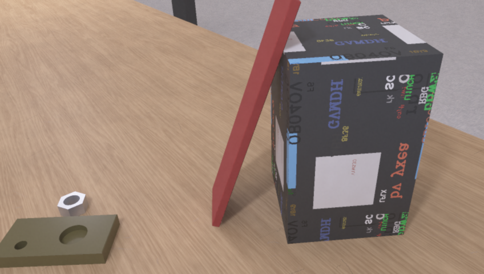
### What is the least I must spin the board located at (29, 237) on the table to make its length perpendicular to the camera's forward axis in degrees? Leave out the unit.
1

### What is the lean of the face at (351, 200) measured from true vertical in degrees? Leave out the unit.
0

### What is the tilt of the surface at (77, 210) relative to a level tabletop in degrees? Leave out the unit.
90

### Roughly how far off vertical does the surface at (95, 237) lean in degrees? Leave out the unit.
90

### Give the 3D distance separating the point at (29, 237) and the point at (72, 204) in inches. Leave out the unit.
2

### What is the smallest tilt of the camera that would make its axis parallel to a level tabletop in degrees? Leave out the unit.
31

